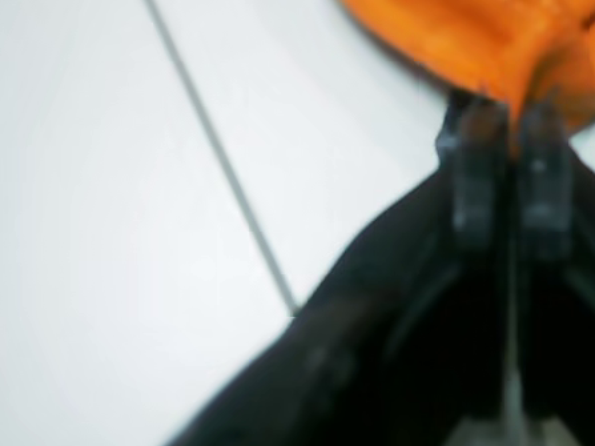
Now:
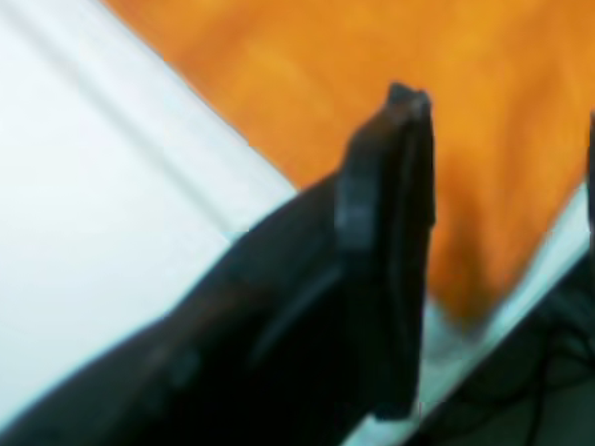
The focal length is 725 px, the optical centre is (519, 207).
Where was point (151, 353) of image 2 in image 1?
on the gripper
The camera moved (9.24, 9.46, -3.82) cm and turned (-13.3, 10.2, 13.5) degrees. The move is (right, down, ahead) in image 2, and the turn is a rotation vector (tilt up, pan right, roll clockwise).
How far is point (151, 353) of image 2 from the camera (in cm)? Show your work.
In image 1: it moves with the camera, so can't triangulate
Estimated depth: about 6.6 cm
